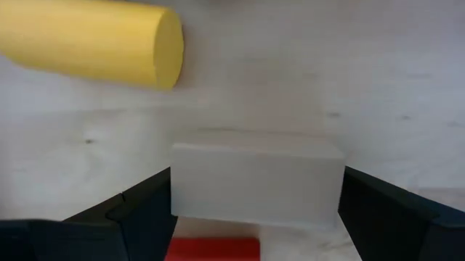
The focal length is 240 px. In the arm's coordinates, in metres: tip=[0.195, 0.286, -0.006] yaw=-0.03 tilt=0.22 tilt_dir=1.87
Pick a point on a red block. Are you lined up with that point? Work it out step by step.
Red block: pixel (212, 249)
Where the gripper would land: (256, 173)
Offset right in the image ≈ -0.022 m
Offset up in the image ≈ -0.042 m
Image right, in the arm's axes = (cos(yaw), sin(yaw)) = (cos(-0.03), sin(-0.03)) = (1.000, -0.030)
Image up, in the arm's axes = (-sin(yaw), cos(yaw)) = (0.030, 1.000)
Move = offset right × image right + offset up × image up = -0.022 × (1.000, -0.030) + (-0.042) × (0.030, 1.000) = (-0.023, -0.041) m
Target = tip + move = (0.195, 0.286) + (-0.023, -0.041) = (0.172, 0.245) m
Distance to move = √((-0.023)² + (-0.041)²) = 0.047 m
Lined up (within 0.02 m)? 0.047 ≥ 0.02, so no
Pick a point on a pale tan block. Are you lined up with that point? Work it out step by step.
Pale tan block: pixel (255, 180)
Where the gripper would land: (256, 173)
Offset right in the image ≈ 0.000 m
Offset up in the image ≈ 0.007 m, ignoring height (the point only appears below the landing spot because of the viewpoint)
Image right, in the arm's axes = (cos(yaw), sin(yaw)) = (cos(-0.03), sin(-0.03)) = (1.000, -0.030)
Image up, in the arm's axes = (-sin(yaw), cos(yaw)) = (0.030, 1.000)
Move = offset right × image right + offset up × image up = 0.000 × (1.000, -0.030) + 0.007 × (0.030, 1.000) = (0.000, 0.007) m
Target = tip + move = (0.195, 0.286) + (0.000, 0.007) = (0.195, 0.293) m
Distance to move = √(0.000² + 0.007²) = 0.007 m
Lined up (within 0.02 m)? 0.007 < 0.02, so yes
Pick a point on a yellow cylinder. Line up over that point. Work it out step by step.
Yellow cylinder: pixel (94, 40)
Where the gripper would land: (256, 173)
Offset right in the image ≈ -0.057 m
Offset up in the image ≈ 0.056 m
Image right, in the arm's axes = (cos(yaw), sin(yaw)) = (cos(-0.03), sin(-0.03)) = (1.000, -0.030)
Image up, in the arm's axes = (-sin(yaw), cos(yaw)) = (0.030, 1.000)
Move = offset right × image right + offset up × image up = -0.057 × (1.000, -0.030) + 0.056 × (0.030, 1.000) = (-0.055, 0.058) m
Target = tip + move = (0.195, 0.286) + (-0.055, 0.058) = (0.140, 0.344) m
Distance to move = √((-0.055)² + 0.058²) = 0.080 m
Lined up before moving (within 0.02 m)? 0.080 ≥ 0.02, so no
